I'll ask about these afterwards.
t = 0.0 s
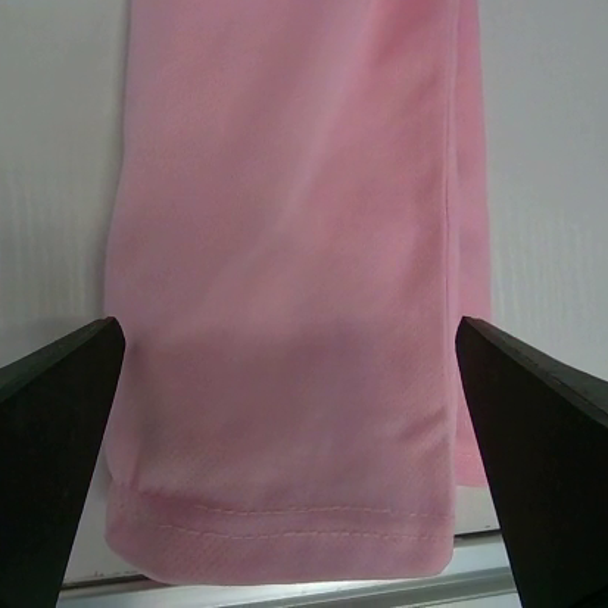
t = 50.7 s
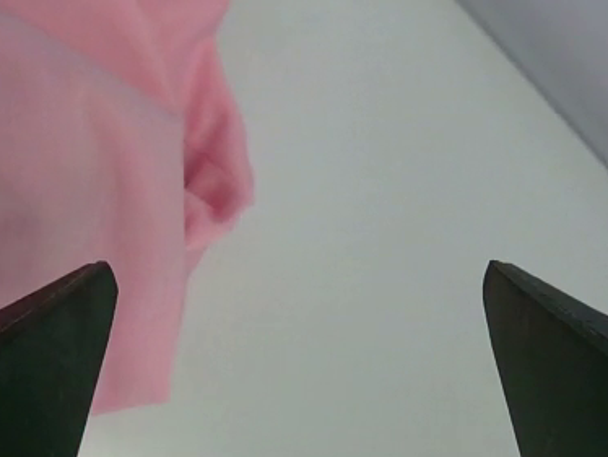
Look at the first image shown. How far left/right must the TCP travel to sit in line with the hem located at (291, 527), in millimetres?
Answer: 1 mm to the right
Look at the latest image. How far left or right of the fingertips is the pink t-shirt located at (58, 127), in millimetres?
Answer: 92 mm to the left
